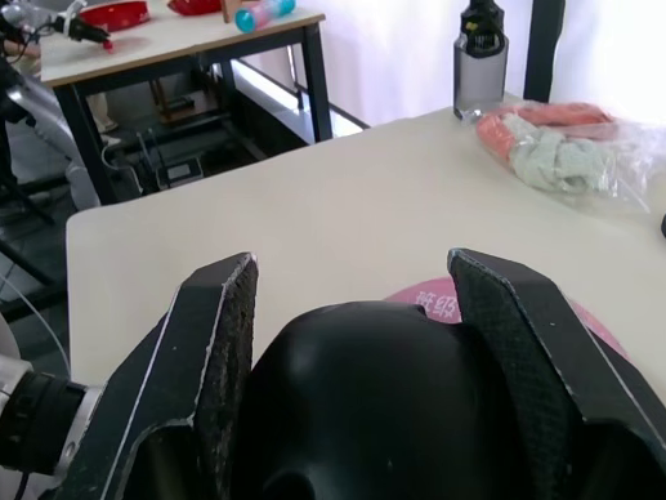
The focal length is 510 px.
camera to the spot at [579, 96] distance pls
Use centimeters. 95.5
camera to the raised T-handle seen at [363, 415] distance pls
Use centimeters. 6.6
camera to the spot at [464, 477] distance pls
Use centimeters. 6.5
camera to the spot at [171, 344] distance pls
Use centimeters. 6.4
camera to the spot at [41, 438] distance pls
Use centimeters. 30.9
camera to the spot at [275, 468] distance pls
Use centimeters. 6.6
